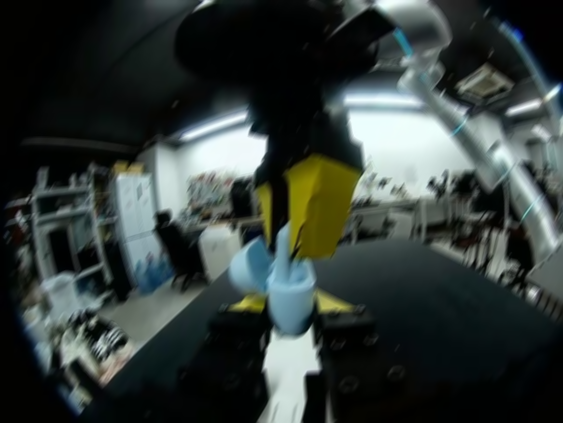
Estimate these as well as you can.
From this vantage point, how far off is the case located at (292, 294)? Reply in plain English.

Judging by eye, the case located at (292, 294) is 8 centimeters from the camera.

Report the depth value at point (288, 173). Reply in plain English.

In camera coordinates, point (288, 173) has a depth of 7 centimeters.

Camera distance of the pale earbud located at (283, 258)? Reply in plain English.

From where the picture was taken, the pale earbud located at (283, 258) is about 8 centimeters away.

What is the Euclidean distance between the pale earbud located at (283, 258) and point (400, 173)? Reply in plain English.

The real-world distance between the pale earbud located at (283, 258) and point (400, 173) is approximately 331 centimeters.

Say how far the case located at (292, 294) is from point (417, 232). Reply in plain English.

From the case located at (292, 294) to point (417, 232) it is 344 centimeters.

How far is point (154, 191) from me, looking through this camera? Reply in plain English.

From the viewpoint of this photo, point (154, 191) is 281 centimeters away.

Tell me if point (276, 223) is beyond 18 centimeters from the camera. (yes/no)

No

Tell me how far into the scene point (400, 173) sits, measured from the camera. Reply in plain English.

The distance between the lens and point (400, 173) is 272 centimeters.

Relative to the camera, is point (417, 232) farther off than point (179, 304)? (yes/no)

Yes

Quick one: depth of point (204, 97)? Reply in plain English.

The picture puts point (204, 97) at a depth of 255 centimeters.

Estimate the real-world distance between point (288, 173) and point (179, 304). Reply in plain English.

Straight-line distance, point (288, 173) to point (179, 304): 234 centimeters.

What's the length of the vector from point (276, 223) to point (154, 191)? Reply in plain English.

Measured in 3D, the distance from point (276, 223) to point (154, 191) is 387 centimeters.

